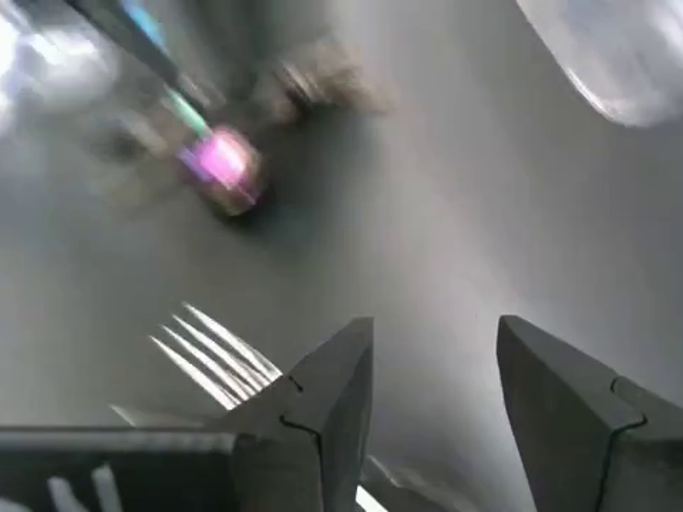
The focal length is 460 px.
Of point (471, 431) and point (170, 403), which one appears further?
point (170, 403)

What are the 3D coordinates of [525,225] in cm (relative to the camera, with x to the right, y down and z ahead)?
(9.3, -1.5, 22.4)

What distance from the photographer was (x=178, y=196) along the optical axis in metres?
0.280

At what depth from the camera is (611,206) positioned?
218 mm

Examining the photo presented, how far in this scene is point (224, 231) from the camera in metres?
0.264

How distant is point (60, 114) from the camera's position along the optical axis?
33.3cm

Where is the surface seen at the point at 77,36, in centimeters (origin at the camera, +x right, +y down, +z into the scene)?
(-19.4, -16.3, 36.2)

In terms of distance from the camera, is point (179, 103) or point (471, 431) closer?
point (471, 431)

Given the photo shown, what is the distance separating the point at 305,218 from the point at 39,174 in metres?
0.185

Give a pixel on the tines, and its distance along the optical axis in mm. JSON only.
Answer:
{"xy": [216, 357], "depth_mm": 234}

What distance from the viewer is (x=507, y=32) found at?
27.8 cm

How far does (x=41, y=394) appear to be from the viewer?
0.815ft

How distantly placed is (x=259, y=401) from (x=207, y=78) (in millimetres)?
295

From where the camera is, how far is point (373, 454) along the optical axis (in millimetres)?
199

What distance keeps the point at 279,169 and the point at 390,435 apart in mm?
158

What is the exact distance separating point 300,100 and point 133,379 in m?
0.183

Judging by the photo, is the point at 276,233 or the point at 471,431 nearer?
the point at 471,431

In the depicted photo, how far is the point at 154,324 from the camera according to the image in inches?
9.83
